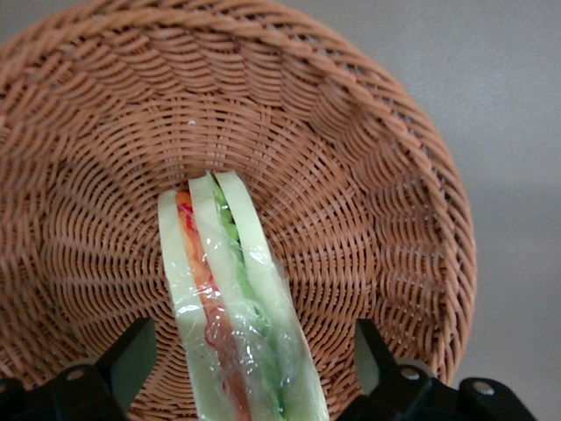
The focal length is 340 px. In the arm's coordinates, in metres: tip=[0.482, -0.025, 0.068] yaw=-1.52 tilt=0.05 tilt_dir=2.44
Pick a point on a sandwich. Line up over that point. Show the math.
Sandwich: pixel (230, 307)
Spot straight below the gripper: (257, 324)
Error right in the picture ≈ -0.010 m
Error up in the picture ≈ 0.017 m
Picture right, in the arm's axes = (cos(yaw), sin(yaw)) = (cos(-1.52), sin(-1.52)) = (0.051, -0.999)
Picture up, in the arm's axes = (-sin(yaw), cos(yaw)) = (0.999, 0.051)
Move = error right × picture right + error up × picture up = -0.010 × (0.051, -0.999) + 0.017 × (0.999, 0.051) = (0.016, 0.011) m
Goal = tip + move = (0.482, -0.025) + (0.016, 0.011) = (0.498, -0.014) m
Distance to move = √(0.016² + 0.011²) = 0.019 m
Lined up already (within 0.02 m)? 0.019 < 0.02, so yes
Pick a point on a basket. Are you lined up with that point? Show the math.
Basket: pixel (369, 174)
Spot straight below the gripper: (257, 324)
Error right in the picture ≈ 0.058 m
Error up in the picture ≈ 0.067 m
Picture right, in the arm's axes = (cos(yaw), sin(yaw)) = (cos(-1.52), sin(-1.52)) = (0.051, -0.999)
Picture up, in the arm's axes = (-sin(yaw), cos(yaw)) = (0.999, 0.051)
Move = error right × picture right + error up × picture up = 0.058 × (0.051, -0.999) + 0.067 × (0.999, 0.051) = (0.070, -0.055) m
Goal = tip + move = (0.482, -0.025) + (0.070, -0.055) = (0.552, -0.080) m
Distance to move = √(0.070² + (-0.055)²) = 0.089 m
Lined up (within 0.02 m)? 0.089 ≥ 0.02, so no
